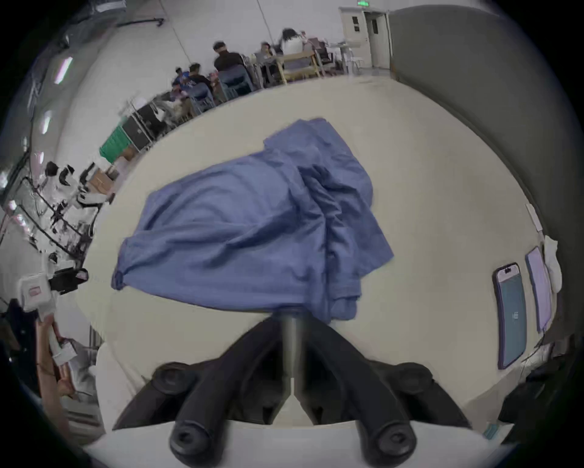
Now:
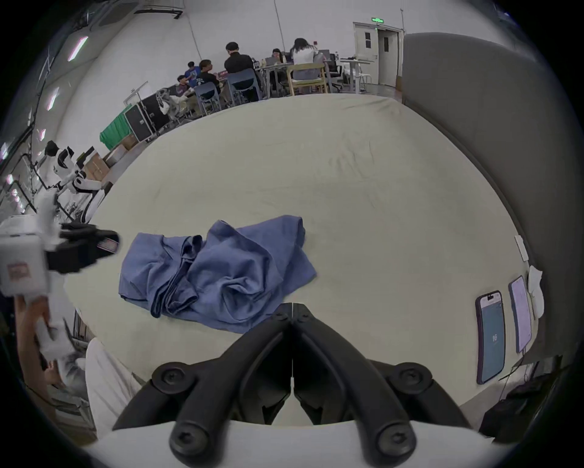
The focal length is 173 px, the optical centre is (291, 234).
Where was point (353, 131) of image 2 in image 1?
[348, 111]
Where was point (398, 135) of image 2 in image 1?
[395, 111]
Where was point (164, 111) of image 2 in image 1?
[160, 118]
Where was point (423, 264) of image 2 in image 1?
[431, 237]
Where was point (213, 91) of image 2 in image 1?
[206, 91]
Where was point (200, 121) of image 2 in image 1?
[196, 120]
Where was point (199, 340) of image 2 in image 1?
[205, 333]
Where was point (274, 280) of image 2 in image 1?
moved
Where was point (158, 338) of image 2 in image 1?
[167, 334]
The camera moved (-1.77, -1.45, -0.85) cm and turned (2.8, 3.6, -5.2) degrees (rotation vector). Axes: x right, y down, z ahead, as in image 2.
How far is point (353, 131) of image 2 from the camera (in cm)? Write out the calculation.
Match in image 1: (348, 111)
Lens distortion: too large to triangulate
Depth: about 50.2 cm
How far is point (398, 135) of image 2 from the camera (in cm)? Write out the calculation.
Match in image 1: (395, 111)
Lens distortion: too large to triangulate
Depth: about 47.1 cm
